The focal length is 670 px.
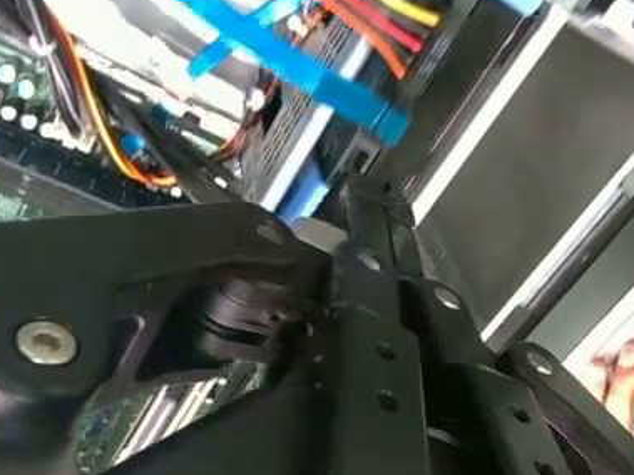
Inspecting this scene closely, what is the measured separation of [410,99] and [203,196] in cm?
11.9

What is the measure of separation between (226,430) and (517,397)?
45mm

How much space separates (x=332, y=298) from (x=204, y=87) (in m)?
0.240

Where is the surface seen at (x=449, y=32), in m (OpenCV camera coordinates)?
(0.033, -0.052, 0.167)

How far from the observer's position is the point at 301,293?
0.117 m

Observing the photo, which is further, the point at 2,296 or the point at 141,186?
the point at 141,186

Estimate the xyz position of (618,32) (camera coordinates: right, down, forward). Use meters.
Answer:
(0.081, -0.055, 0.178)

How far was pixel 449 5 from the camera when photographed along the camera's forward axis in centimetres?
17.0

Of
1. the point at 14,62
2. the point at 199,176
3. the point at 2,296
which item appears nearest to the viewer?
the point at 2,296

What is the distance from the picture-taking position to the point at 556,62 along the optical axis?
0.888 feet

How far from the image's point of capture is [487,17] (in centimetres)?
17.4

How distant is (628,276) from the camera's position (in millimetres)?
195

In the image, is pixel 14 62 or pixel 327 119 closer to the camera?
pixel 327 119

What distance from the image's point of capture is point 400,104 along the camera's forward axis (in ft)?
0.570

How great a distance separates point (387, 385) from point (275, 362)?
0.035 meters

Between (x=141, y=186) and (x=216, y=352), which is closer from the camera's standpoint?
(x=216, y=352)

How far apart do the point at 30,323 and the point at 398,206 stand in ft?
0.317

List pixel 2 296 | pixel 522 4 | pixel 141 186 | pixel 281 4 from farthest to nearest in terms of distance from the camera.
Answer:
pixel 141 186, pixel 281 4, pixel 522 4, pixel 2 296

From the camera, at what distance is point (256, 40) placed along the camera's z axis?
0.159 meters

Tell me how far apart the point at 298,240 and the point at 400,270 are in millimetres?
25

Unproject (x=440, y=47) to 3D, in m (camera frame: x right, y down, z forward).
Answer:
(0.031, -0.048, 0.169)

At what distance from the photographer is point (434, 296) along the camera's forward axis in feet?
0.419

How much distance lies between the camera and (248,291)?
110 millimetres
